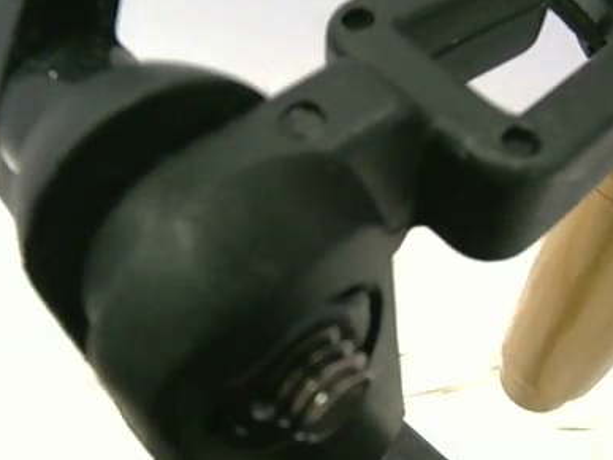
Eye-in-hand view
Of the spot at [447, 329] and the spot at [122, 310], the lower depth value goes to the spot at [122, 310].
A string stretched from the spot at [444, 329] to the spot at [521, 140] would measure 0.274 m.
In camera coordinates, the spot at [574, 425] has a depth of 0.295 m.
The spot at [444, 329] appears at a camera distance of 0.331 m.
